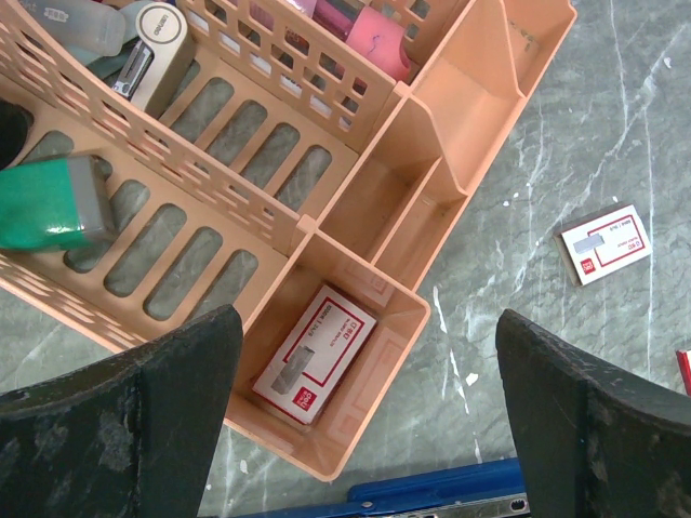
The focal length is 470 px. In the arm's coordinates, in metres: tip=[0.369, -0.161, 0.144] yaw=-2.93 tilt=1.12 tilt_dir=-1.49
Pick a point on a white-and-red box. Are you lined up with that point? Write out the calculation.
White-and-red box: pixel (296, 383)
Going straight down, the gripper lands at: (319, 336)
Offset right in the image ≈ -0.012 m
Offset up in the image ≈ -0.025 m
Image right, in the arm's axes = (cos(yaw), sin(yaw)) = (cos(-2.93), sin(-2.93)) = (-0.978, -0.210)
Image up, in the arm's axes = (-sin(yaw), cos(yaw)) = (0.210, -0.978)
Move = offset right · image right + offset up · image up = -0.012 · (-0.978, -0.210) + (-0.025) · (0.210, -0.978) = (0.006, 0.027) m
Target = tip + move = (0.369, -0.161) + (0.006, 0.027) = (0.375, -0.134) m
Distance to move = √(0.006² + 0.027²) = 0.028 m
Lined up (within 0.02 m)? 0.028 ≥ 0.02, so no
